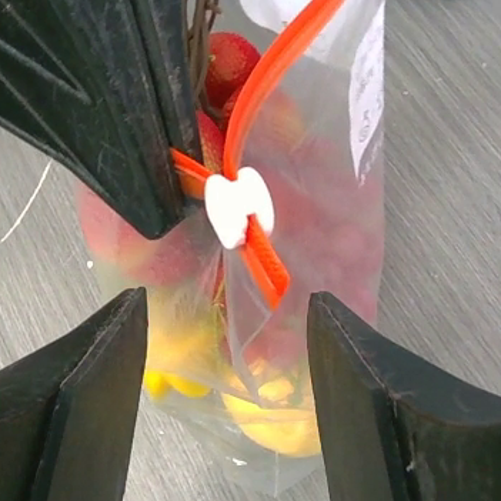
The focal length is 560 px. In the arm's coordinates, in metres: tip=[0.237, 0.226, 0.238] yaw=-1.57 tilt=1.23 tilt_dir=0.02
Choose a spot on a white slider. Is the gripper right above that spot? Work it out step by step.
White slider: pixel (230, 200)
Going straight down, the gripper lands at: (250, 385)
Error right in the picture ~ 0.004 m
Error up in the picture ~ 0.011 m
Picture right, in the arm's axes = (cos(yaw), sin(yaw)) = (cos(-1.57), sin(-1.57)) = (0.001, -1.000)
Picture up, in the arm's axes = (-sin(yaw), cos(yaw)) = (1.000, 0.001)
Move = error right * picture right + error up * picture up = 0.004 * (0.001, -1.000) + 0.011 * (1.000, 0.001) = (0.011, -0.004) m
New position = tip + move = (0.237, 0.226) + (0.011, -0.004) = (0.248, 0.222) m
Distance to move = sqrt(0.011**2 + (-0.004)**2) = 0.012 m
Lined up (within 0.02 m)? 0.012 < 0.02, so yes
